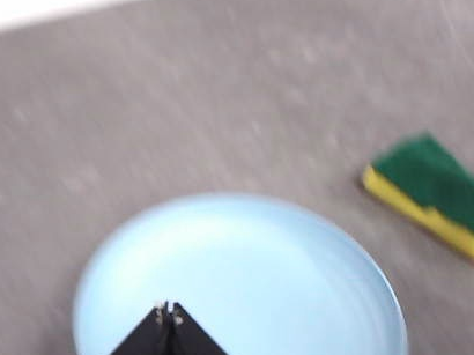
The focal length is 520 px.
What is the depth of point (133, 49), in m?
0.66
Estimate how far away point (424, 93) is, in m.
0.56
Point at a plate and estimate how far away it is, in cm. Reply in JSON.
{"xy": [317, 332], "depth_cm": 34.0}
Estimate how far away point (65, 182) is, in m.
0.47
